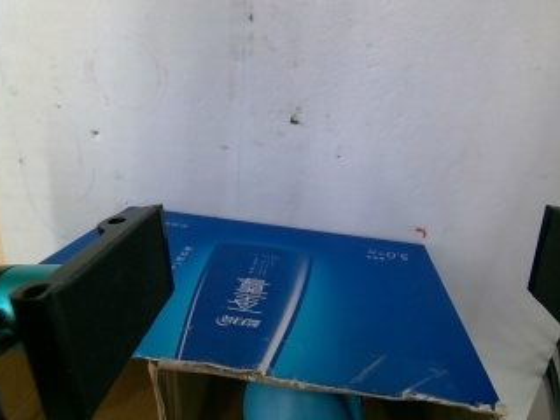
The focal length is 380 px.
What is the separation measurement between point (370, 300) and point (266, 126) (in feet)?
0.483

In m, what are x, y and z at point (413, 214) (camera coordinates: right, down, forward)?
(0.107, 0.003, 0.295)

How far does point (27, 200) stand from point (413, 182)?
12.43 inches

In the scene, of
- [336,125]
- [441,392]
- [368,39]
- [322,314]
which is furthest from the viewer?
[336,125]

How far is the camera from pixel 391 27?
252mm

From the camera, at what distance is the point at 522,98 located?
0.256m

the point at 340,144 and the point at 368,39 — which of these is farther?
the point at 340,144

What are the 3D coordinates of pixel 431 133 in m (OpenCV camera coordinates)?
(0.113, -0.057, 0.272)

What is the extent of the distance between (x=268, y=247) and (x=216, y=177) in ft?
0.246

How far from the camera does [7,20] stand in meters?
0.286

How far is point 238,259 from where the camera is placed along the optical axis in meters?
0.249

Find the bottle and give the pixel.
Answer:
[296, 408]

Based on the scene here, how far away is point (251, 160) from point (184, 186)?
2.31 inches

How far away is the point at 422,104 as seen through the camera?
0.266 meters

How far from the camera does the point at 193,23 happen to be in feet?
0.884

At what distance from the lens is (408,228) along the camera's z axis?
0.981 ft

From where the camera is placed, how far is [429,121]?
27.0cm

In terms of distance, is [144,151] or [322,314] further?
[144,151]
